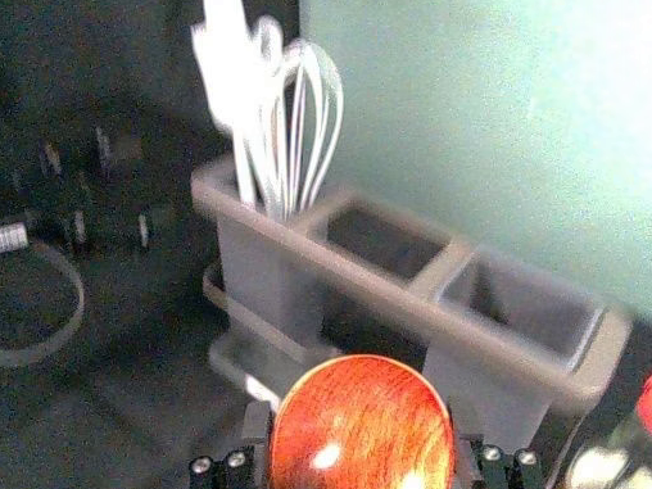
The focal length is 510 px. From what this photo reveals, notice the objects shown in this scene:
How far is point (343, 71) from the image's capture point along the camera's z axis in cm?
87.8

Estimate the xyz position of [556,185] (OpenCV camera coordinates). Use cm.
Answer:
(34.3, -8.8, 74.9)

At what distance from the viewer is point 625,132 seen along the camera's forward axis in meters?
0.656

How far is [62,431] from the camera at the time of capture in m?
0.347

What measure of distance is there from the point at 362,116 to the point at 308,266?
69.0cm

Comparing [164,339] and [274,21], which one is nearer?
[164,339]

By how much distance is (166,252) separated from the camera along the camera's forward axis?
0.482 m

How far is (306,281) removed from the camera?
12.68 inches

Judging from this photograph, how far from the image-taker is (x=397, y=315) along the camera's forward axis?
235mm

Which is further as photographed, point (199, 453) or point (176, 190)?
point (176, 190)

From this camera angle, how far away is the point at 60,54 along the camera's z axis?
70.5 centimetres

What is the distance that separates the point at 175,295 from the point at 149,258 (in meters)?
0.058

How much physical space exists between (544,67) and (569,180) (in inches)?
6.62

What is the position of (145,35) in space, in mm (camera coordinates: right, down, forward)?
(-279, -324, 769)

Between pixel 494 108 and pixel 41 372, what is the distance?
0.664 metres

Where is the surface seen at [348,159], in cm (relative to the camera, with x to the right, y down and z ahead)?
(4.3, -16.4, 97.5)

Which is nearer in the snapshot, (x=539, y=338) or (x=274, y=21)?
(x=539, y=338)

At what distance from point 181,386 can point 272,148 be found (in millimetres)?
202

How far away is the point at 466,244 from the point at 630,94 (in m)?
0.520

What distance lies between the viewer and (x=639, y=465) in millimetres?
214

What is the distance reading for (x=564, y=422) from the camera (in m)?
0.367

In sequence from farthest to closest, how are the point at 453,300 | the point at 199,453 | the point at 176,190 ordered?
the point at 176,190
the point at 199,453
the point at 453,300

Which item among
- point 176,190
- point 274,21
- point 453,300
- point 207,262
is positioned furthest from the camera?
point 274,21
